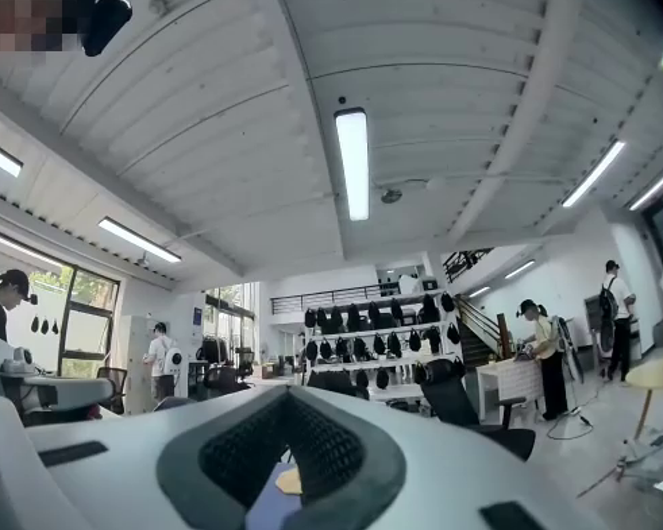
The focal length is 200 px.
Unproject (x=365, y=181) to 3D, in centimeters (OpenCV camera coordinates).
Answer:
(29.1, -69.5, 168.2)

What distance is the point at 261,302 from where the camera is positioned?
5638 millimetres

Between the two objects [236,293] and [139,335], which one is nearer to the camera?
[139,335]

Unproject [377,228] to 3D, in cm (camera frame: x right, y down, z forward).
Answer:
(68.8, -54.5, 308.3)

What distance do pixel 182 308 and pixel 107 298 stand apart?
1.791 meters

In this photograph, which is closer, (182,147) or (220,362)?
(182,147)

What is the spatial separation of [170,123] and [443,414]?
2.979 m

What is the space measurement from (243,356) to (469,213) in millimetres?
5755

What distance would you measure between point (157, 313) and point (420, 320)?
16.180ft

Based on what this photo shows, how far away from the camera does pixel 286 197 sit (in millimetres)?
2224

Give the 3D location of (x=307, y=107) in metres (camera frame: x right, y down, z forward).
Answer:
(-0.122, -1.070, 1.213)

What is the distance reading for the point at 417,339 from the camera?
94.12 inches

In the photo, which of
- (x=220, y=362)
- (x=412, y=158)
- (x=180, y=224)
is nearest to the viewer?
(x=412, y=158)

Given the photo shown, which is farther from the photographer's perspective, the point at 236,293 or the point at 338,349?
the point at 236,293

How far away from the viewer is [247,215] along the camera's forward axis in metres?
2.349

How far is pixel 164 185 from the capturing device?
163.5 cm

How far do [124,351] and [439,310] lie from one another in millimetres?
4980

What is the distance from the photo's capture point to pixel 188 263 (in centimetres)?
321.6

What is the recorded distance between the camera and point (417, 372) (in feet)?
7.325

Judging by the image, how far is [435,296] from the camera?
269.8cm

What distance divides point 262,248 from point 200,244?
0.975 m

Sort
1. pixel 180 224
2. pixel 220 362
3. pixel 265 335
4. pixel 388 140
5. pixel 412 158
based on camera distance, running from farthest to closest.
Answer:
pixel 265 335 → pixel 220 362 → pixel 180 224 → pixel 412 158 → pixel 388 140

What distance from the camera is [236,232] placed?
266.4 centimetres
